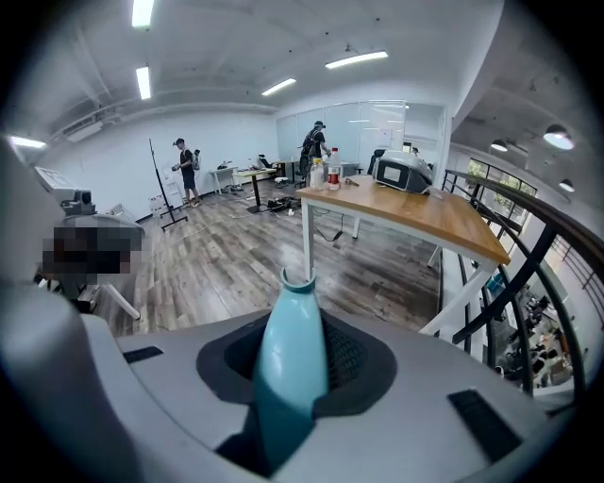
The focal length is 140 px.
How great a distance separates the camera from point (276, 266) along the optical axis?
1.380 metres

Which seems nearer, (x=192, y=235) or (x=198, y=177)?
(x=192, y=235)

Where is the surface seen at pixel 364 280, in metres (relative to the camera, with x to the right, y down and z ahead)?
(0.562, 0.365, 1.173)

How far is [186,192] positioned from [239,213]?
208.1 cm

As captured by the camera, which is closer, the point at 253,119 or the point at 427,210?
the point at 427,210

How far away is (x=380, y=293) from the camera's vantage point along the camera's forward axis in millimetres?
1041

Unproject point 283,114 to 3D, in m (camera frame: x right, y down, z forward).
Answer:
(-0.656, -4.645, 4.265)

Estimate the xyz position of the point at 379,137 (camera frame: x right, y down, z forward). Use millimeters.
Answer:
(1948, -2540, 2817)

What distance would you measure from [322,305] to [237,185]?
492.4cm

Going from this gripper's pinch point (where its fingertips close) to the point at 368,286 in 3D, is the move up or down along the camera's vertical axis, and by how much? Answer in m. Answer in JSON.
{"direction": "down", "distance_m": 0.348}

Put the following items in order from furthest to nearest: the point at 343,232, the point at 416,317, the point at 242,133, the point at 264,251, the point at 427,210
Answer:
the point at 242,133 → the point at 343,232 → the point at 264,251 → the point at 416,317 → the point at 427,210

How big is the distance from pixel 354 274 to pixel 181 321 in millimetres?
1533

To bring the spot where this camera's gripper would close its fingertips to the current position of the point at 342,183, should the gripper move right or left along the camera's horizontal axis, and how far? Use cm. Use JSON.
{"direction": "right", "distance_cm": 29.0}

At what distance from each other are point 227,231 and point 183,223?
139.1 cm

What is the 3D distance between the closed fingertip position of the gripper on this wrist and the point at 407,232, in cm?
57.7

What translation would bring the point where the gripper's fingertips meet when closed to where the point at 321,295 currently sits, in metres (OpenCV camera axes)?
(0.166, 0.394, 0.971)

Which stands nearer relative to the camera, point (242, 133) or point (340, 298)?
point (340, 298)

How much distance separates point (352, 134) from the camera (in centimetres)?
321.0

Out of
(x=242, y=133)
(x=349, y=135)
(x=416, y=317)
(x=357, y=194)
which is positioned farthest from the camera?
(x=242, y=133)

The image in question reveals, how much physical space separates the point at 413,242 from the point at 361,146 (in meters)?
2.977

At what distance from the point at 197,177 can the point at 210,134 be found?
1452mm

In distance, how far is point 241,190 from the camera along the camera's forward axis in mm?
4345

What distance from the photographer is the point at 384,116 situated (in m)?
2.492

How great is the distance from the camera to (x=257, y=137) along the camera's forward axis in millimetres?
4471

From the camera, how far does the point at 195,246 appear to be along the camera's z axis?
5.639 ft

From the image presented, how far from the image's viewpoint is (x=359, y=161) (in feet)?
11.275

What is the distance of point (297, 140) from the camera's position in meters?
4.384
